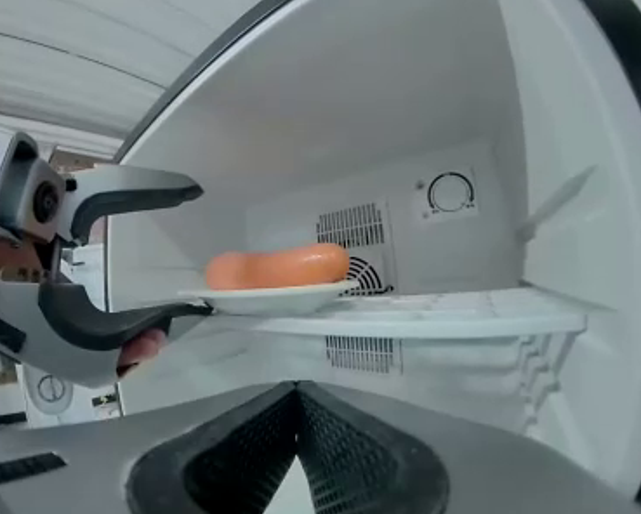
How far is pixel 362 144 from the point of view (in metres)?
0.231

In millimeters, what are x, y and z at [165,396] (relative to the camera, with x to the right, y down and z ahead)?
(-177, 165, 256)

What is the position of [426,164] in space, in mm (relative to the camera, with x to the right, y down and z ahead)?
(109, -94, 253)

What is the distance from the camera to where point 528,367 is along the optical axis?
162 millimetres

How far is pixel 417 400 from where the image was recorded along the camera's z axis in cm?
25.7

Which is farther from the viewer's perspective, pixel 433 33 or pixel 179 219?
pixel 179 219

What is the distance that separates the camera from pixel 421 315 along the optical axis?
123 millimetres

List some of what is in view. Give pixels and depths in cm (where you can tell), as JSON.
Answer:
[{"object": "white plate", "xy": [297, 301]}, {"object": "white shelf", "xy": [476, 316], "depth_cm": 10.3}, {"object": "orange sausage", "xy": [278, 266]}]

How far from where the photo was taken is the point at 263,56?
0.401 feet

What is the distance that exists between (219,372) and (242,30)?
14.23 inches

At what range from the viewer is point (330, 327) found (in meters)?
0.127

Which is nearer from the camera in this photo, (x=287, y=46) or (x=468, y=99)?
(x=287, y=46)

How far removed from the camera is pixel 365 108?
0.177 meters

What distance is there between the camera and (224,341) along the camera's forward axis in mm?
333

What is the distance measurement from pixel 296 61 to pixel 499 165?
19.3 cm

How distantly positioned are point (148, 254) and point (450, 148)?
13.42 inches

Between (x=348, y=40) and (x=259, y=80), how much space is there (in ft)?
0.191

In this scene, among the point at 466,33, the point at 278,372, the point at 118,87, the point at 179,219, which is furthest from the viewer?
the point at 118,87
